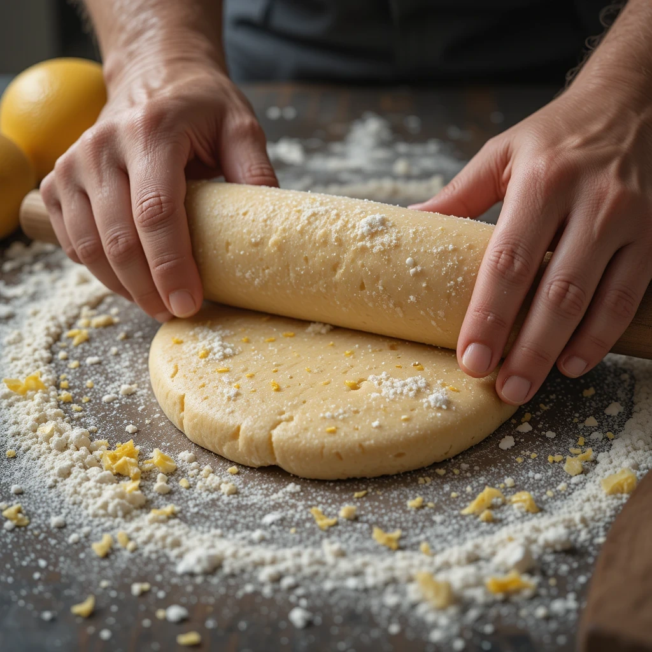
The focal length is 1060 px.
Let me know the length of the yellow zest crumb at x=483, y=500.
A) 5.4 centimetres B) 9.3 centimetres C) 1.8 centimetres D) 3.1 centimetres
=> C
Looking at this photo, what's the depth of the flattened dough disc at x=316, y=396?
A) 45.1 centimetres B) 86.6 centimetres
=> A
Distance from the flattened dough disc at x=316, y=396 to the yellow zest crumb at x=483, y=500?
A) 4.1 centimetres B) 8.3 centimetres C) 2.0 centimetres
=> B
